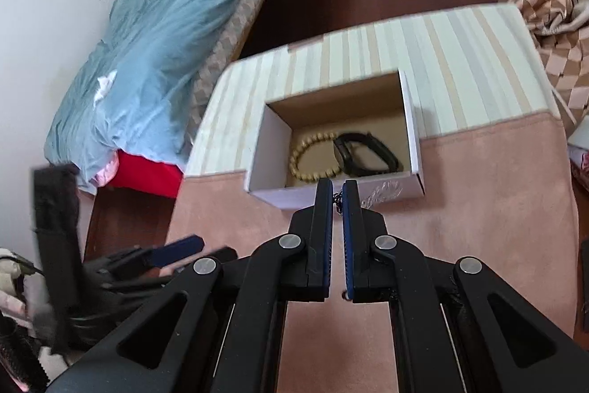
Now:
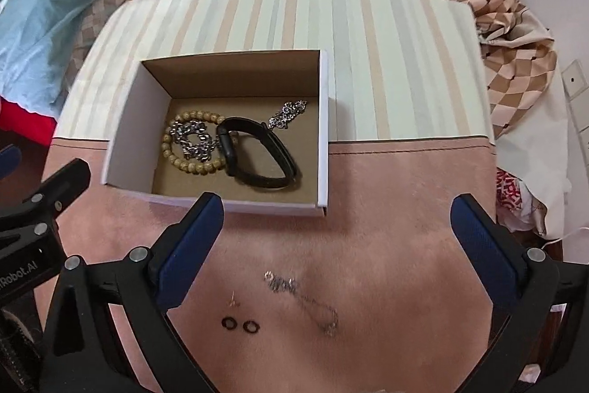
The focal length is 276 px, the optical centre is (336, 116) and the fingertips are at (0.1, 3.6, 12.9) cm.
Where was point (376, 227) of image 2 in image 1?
[466, 198]
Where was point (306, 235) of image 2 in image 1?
[411, 212]
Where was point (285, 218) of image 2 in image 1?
[393, 202]
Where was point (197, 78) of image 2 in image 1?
[311, 109]
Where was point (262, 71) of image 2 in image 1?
[360, 93]
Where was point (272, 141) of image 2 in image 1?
[376, 145]
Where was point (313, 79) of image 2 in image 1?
[398, 94]
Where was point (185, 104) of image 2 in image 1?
[303, 132]
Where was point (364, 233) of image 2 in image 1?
[456, 204]
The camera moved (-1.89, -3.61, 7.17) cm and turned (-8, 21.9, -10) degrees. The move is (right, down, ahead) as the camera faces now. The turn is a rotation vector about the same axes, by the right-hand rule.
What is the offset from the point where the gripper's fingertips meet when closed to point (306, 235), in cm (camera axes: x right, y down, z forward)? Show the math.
In image 1: (411, 212)
Lens distortion: small
Corrected for the turn = (411, 212) rotated by (8, -21.9, 10) degrees = (290, 171)
Parallax in y = 171 − 235 = -64 px
Pixels from centre = 171 − 116 = 55 px
Depth = (focal length × move down − pixels from centre × move ahead) ÷ parallax = (276 × (-3.61) − 55 × 7.17) ÷ (-64) = (-996.36 − 394.35) ÷ (-64) = -1390.71 ÷ (-64) = 21.7 cm
Right of the camera ≈ -2.5 cm
Down from the camera ≈ 10.1 cm
From the fingertips = (right, down, depth) − fingertips = (-2.5, 10.1, 21.7) − (0.1, 3.6, 12.9) = (-2.6, 6.5, 8.8) cm
Between the fingers? no
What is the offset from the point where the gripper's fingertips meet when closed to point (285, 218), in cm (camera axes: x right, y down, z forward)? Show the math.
In image 1: (393, 202)
Lens distortion: small
Corrected for the turn = (393, 202) rotated by (8, -21.9, 10) degrees = (274, 160)
Parallax in y = 160 − 218 = -58 px
Pixels from centre = 160 − 116 = 44 px
Depth = (focal length × move down − pixels from centre × move ahead) ÷ parallax = (276 × (-3.61) − 44 × 7.17) ÷ (-58) = (-996.36 − 315.48) ÷ (-58) = -1311.84 ÷ (-58) = 22.6 cm
Right of the camera ≈ -4.5 cm
Down from the camera ≈ 8.9 cm
From the fingertips = (right, down, depth) − fingertips = (-4.5, 8.9, 22.6) − (0.1, 3.6, 12.9) = (-4.6, 5.3, 9.7) cm
Between the fingers? no
